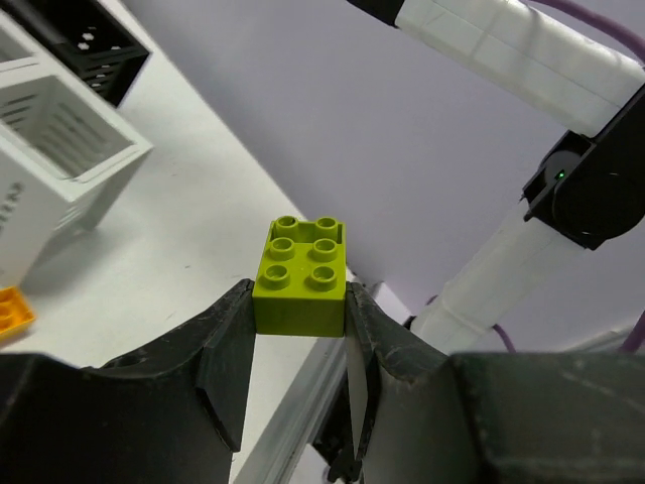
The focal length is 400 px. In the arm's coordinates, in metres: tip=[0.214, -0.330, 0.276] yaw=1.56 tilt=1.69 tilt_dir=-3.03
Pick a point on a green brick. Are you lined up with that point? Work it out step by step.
Green brick: pixel (298, 291)
Where the gripper would land if lowered vertically: (300, 290)
Error right in the image: about -0.008 m
Error up in the image: about -0.012 m
Image right, in the arm's axes = (cos(yaw), sin(yaw)) = (cos(1.56), sin(1.56)) = (0.011, 1.000)
Image up, in the arm's axes = (-sin(yaw), cos(yaw)) = (-1.000, 0.011)
Move = error right * image right + error up * image up = -0.008 * (0.011, 1.000) + (-0.012) * (-1.000, 0.011) = (0.012, -0.008) m
New position = tip + move = (0.214, -0.330) + (0.012, -0.008) = (0.226, -0.338) m
Length of the move = sqrt(0.012^2 + (-0.008)^2) = 0.014 m
Lined up (within 0.02 m)? 0.014 < 0.02, so yes
